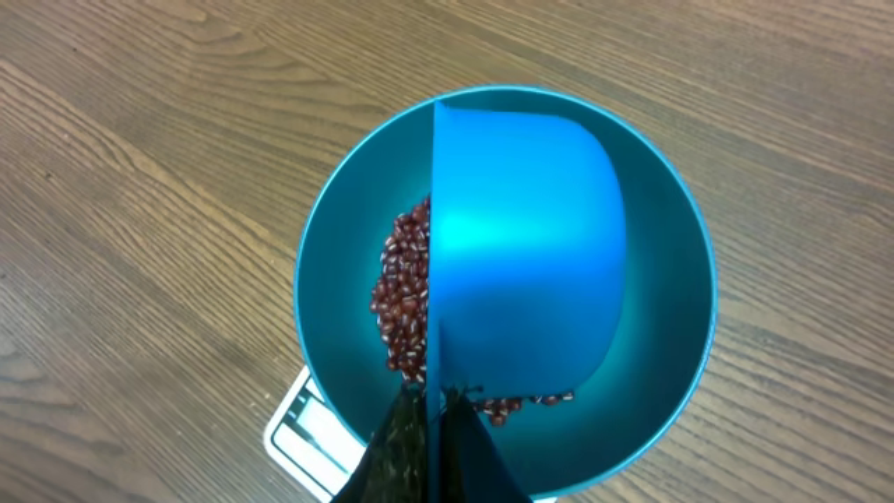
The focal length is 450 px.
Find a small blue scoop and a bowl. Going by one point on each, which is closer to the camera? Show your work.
Small blue scoop: pixel (528, 243), depth ≈ 9.7 cm
Bowl: pixel (569, 442), depth ≈ 19.3 cm
Compare the depths: 9.7 < 19.3
Closer to the camera: small blue scoop
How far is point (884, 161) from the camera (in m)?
0.271
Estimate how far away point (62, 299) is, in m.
0.320
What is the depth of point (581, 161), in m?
0.106
